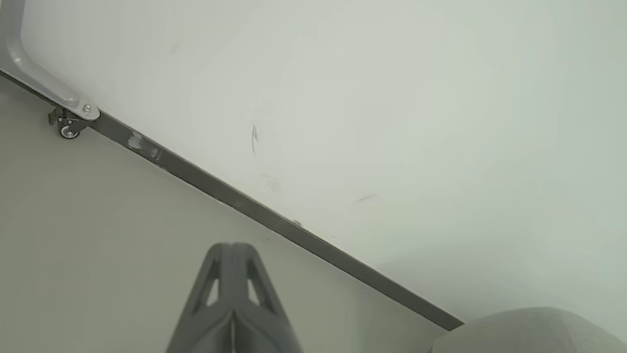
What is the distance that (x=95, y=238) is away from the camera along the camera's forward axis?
0.597 m

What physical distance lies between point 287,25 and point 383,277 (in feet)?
2.158

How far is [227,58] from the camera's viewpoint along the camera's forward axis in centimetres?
70.3

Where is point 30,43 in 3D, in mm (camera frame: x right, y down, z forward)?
(-523, -255, 671)

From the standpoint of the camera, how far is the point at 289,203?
0.897 m

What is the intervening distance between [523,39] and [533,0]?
0.057m

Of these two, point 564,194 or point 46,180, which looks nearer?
point 46,180

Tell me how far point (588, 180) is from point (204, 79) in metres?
0.752

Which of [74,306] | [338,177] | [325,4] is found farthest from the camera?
[338,177]

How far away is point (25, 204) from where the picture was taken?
0.553m

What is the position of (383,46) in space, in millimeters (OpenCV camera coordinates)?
(111, -209, 692)

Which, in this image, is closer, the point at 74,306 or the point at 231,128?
the point at 74,306

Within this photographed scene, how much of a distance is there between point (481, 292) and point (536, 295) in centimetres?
12.7

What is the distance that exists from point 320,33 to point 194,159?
36.1 centimetres

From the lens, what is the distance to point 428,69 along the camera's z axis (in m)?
0.714

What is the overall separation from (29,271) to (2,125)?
308mm

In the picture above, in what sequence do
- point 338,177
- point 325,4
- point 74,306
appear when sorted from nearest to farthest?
1. point 74,306
2. point 325,4
3. point 338,177

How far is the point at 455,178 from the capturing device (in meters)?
0.838

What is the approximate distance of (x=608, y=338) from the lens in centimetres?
62.0

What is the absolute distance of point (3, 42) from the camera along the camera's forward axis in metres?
0.619

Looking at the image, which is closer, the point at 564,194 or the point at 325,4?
the point at 325,4

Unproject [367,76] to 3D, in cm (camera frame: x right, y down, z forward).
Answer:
(9.0, -16.9, 72.2)

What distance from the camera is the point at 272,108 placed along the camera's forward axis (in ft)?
2.484
